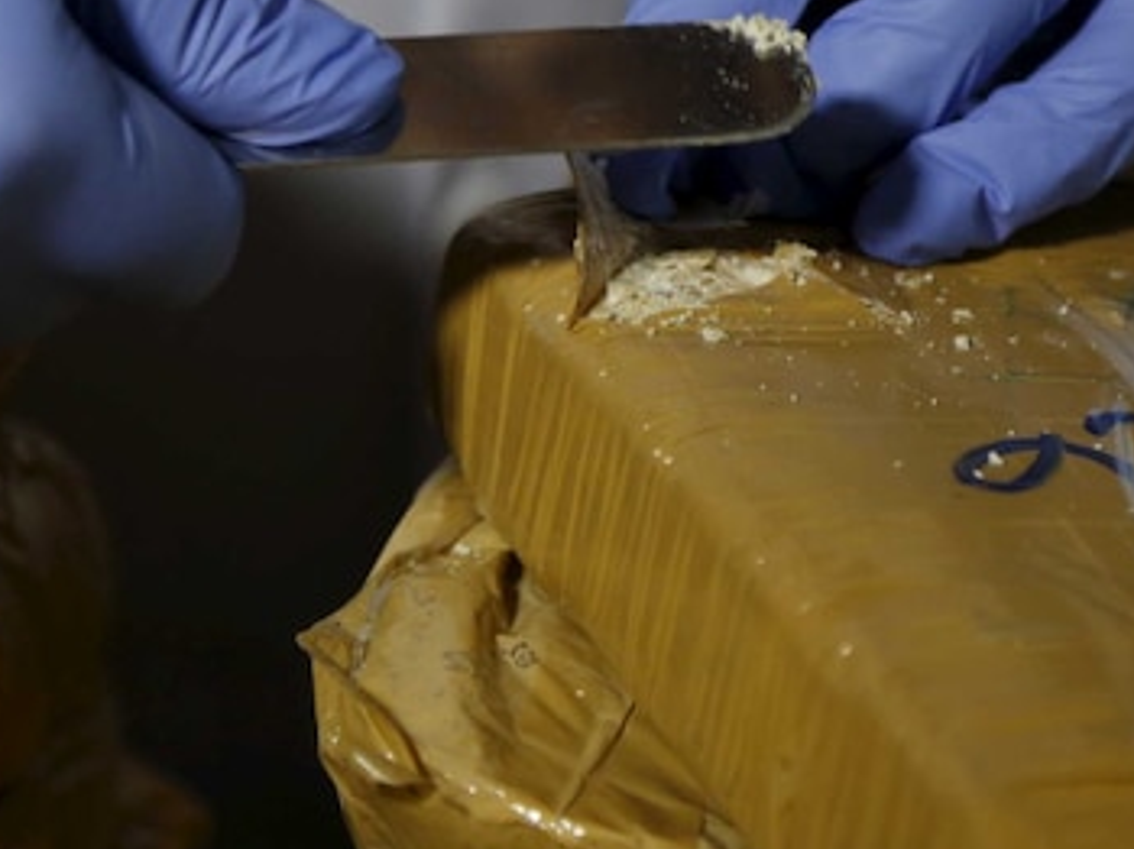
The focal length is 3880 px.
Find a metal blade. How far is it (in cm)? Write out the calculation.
Location: (584, 92)
Endpoints: (234, 150), (805, 66)
Size in pixels = sqrt((805 - 234)**2 + (150 - 66)**2) = 577 px
Physical size ~ 7.7 cm
Depth = focal length * physical size / size in pixels = 3880 * 7.7 / 577 = 51.8 cm
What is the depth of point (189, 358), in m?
0.669
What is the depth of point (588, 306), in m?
0.530
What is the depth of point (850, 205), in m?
0.569
